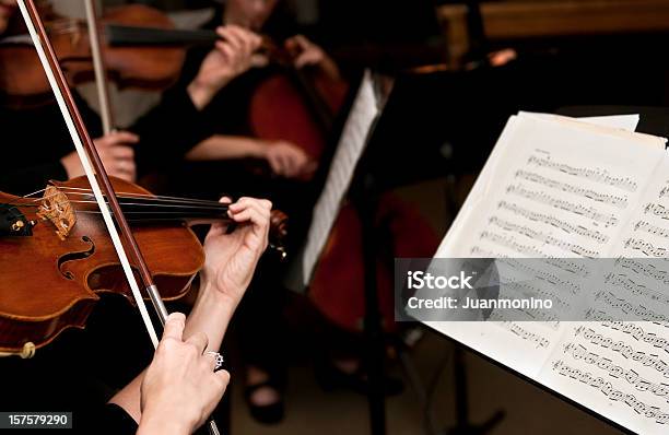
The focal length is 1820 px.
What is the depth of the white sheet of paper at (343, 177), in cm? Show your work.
Endpoints: (376, 84), (301, 268)
Actual span ≈ 25.8 cm
Apparent span = sqrt((376 - 301)^2 + (268 - 84)^2) = 199 px
Depth = focal length * actual span / apparent span = 1820 * 25.8 / 199 = 236.0 cm
